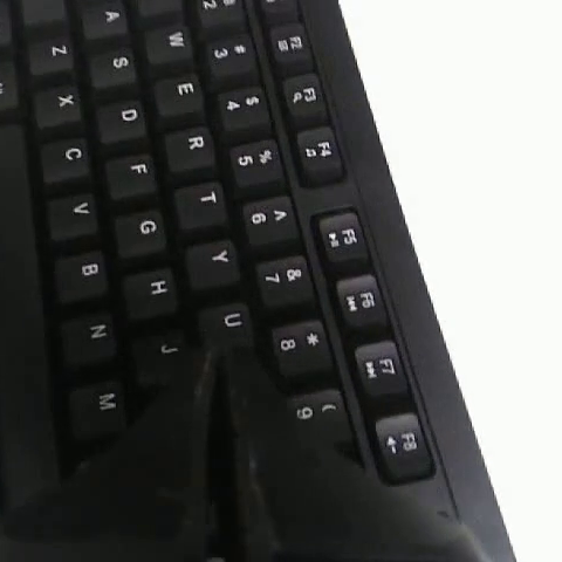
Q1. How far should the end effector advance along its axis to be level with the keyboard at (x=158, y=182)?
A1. Roughly 7.3 centimeters.

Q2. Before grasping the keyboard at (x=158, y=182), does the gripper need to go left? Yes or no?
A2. Yes.

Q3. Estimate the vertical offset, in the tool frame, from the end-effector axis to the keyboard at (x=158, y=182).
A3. Up 3.3 centimeters.

